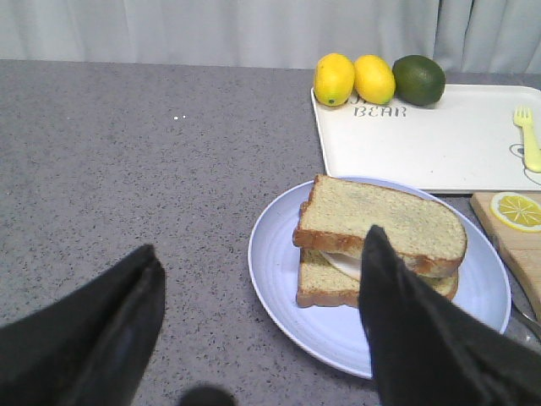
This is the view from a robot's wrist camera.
distance from pixel column 215, row 200 to pixel column 40, row 280? (Unit: millimeters)
It comes to 185 mm.

distance from pixel column 83, row 138 to pixel column 25, row 373? (Unit: millimeters)
It comes to 546 mm.

distance from pixel column 85, row 29 to pixel column 51, row 350? (Unit: millimeters)
It comes to 744 mm.

How much further from the lens than pixel column 117, row 204 is pixel column 85, row 29? (Unit: millimeters)
by 237 mm

Which is closer to where the photo was taken from, pixel column 40, row 280 or pixel column 215, row 200?
The closer one is pixel column 40, row 280.

What depth would a depth sensor at the camera report for pixel column 51, row 350? (Unit: millimeters)
Close to 66 mm.

I want to know how far pixel column 25, row 373 is from the camera. (Unit: millimeters)
I'd estimate 60 mm.

Can you tell how far pixel column 83, row 138 is from the camera? (Unit: millimeters)
Its depth is about 555 mm.

